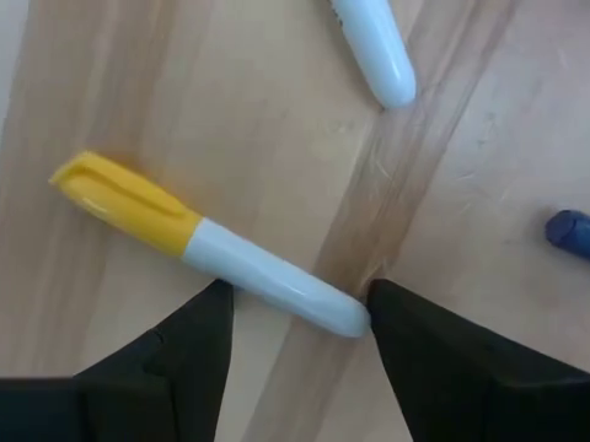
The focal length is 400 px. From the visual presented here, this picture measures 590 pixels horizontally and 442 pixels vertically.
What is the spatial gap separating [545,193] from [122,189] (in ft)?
0.302

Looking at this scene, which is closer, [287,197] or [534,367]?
[534,367]

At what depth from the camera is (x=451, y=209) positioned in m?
0.092

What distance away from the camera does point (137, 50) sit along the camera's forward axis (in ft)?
0.267

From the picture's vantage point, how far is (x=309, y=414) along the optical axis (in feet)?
0.345

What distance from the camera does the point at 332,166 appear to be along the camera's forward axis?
0.089 m

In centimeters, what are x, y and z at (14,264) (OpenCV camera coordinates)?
(-6.9, 1.1, 9.2)

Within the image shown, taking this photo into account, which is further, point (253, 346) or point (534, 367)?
point (253, 346)

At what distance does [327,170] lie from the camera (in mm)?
89

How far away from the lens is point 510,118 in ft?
0.287

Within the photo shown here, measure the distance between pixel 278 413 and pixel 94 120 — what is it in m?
0.086

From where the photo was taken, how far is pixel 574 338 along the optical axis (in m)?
0.100

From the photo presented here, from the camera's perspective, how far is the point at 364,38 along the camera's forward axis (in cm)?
8.0

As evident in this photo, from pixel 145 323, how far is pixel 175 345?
0.036 metres

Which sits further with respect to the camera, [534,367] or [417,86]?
[417,86]

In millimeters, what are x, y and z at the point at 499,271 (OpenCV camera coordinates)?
(47, 12, 96)

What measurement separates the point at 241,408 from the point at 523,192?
0.283ft
